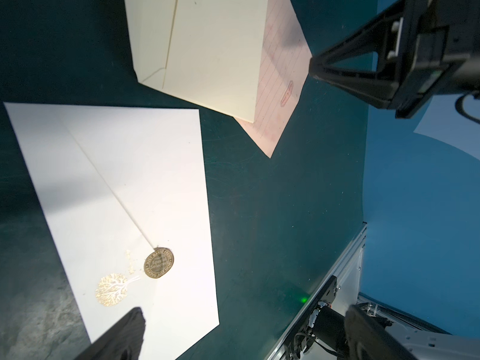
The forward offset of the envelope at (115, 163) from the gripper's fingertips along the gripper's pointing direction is 3 inches.
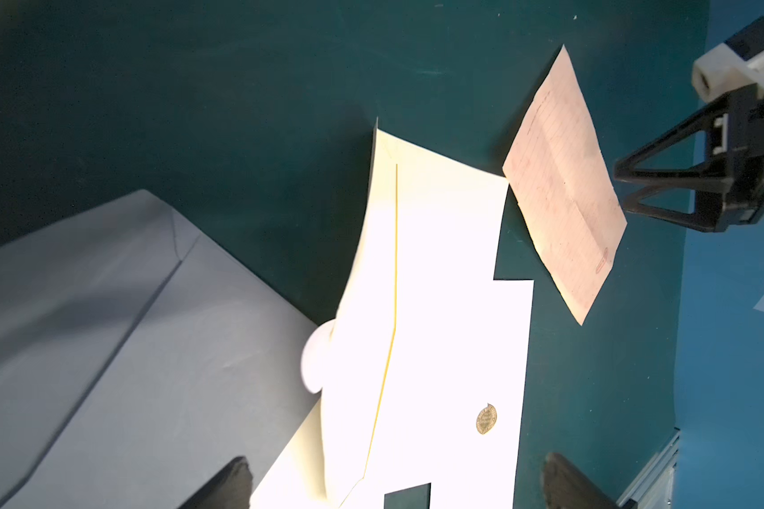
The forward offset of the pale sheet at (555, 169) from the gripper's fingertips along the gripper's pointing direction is 9 inches.
